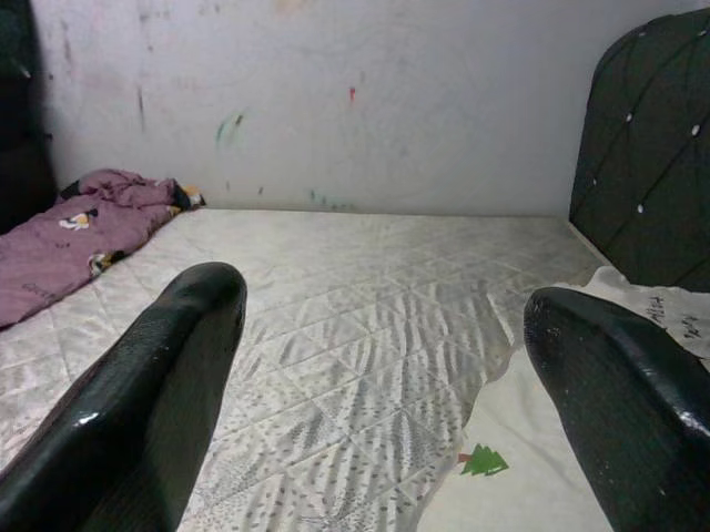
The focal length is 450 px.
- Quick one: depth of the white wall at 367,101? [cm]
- 138.3 cm
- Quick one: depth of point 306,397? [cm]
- 69.5 cm
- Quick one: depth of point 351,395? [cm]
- 69.9 cm
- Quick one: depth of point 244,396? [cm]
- 69.6 cm
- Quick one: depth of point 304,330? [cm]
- 86.2 cm
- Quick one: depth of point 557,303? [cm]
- 9.1 cm
